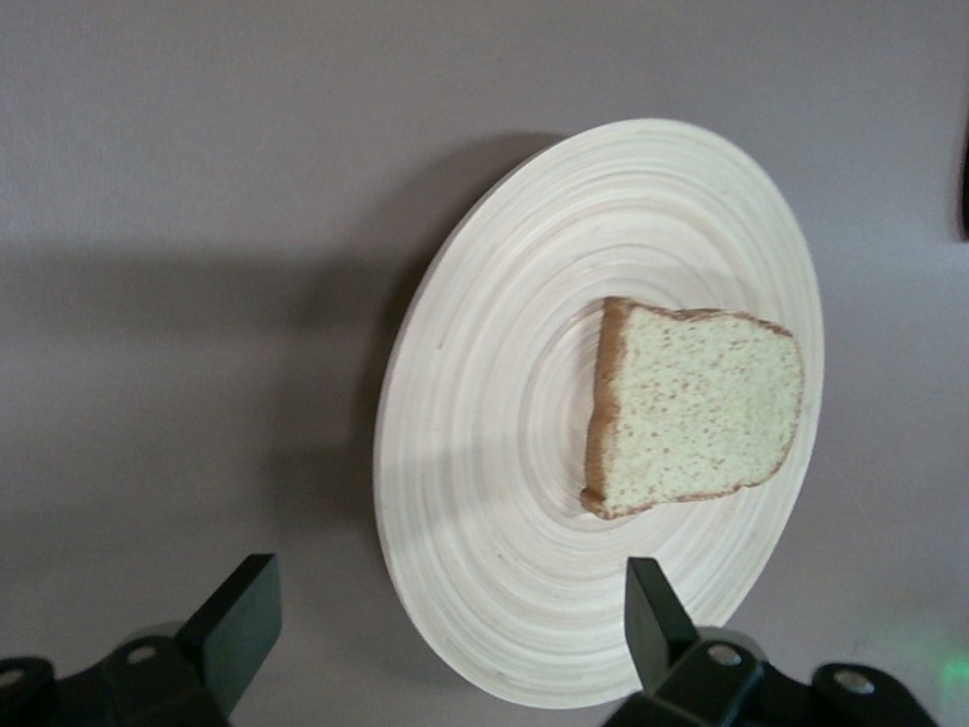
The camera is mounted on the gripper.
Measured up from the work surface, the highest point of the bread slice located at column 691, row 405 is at 5cm.
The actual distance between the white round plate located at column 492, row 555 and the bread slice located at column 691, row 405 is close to 14cm.
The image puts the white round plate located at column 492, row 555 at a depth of 29cm.
